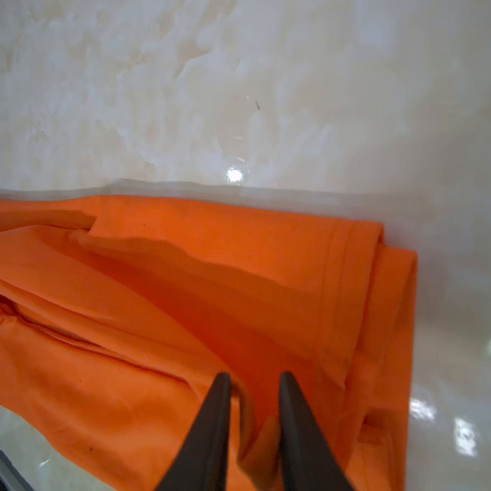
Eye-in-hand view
Please report the left/right offset of the cloth at (118, 297) from the gripper. Use m. Roughly is fine. Just the number. Use signs: + is left.
=> 0.08
Determine the axial distance between the fingertips and the cloth at (118, 297). Use m. Roughly is fine. Just the number.
=> 0.07
